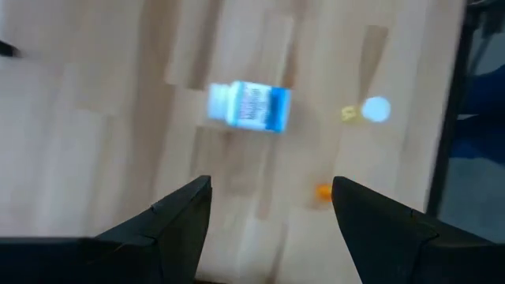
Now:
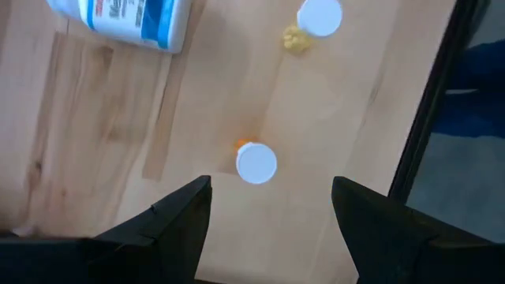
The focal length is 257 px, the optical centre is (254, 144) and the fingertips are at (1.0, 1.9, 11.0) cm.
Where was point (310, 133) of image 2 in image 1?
[364, 176]
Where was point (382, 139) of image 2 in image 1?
[412, 174]
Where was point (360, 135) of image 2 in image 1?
[397, 174]
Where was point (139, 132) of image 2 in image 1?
[251, 187]
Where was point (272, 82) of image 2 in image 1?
[337, 144]
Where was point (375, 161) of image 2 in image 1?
[410, 191]
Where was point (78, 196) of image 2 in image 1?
[212, 236]
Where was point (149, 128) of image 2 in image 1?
[257, 183]
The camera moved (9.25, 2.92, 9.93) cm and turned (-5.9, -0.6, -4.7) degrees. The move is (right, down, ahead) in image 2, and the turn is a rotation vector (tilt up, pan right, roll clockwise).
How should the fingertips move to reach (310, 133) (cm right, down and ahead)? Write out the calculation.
Match in image 1: (364, 176)
Lens distortion: small
With the camera's turn undone = (364, 176) rotated by (5.9, 0.6, 4.7) degrees = (364, 158)
Shift in x = 364 - 310 = 54 px
Pixels from centre = 364 - 254 = 110 px
Depth = (focal length * move right - pixels from centre * move ahead) / shift = (257 * 9.25 - 110 * 9.93) / 54 = (2377.25 - 1092.3) / 54 = 1284.95 / 54 = 23.8 cm
Right of the camera = (x - centre x) * depth / focal length = (310 - 254) * 23.8 / 257 = 5.2 cm
Down from the camera = (y - centre y) * depth / focal length = (133 - 144) * 23.8 / 257 = -1.0 cm
Offset = (right, down, depth) - fingertips = (5.2, -1.0, 23.8) - (1.0, 1.9, 11.0) = (4.2, -2.9, 12.8) cm
Between the fingers? no
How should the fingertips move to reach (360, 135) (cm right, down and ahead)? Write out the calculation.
Match in image 1: (397, 174)
Lens distortion: small, but the point shifts too little to triangulate reliably
Depth ≈ 23.9 cm
Right of the camera = (x - centre x) * depth / focal length = (360 - 254) * 23.9 / 257 = 9.9 cm
Down from the camera = (y - centre y) * depth / focal length = (135 - 144) * 23.9 / 257 = -0.8 cm
Offset = (right, down, depth) - fingertips = (9.9, -0.8, 23.9) - (1.0, 1.9, 11.0) = (8.9, -2.7, 12.9) cm
Between the fingers? no
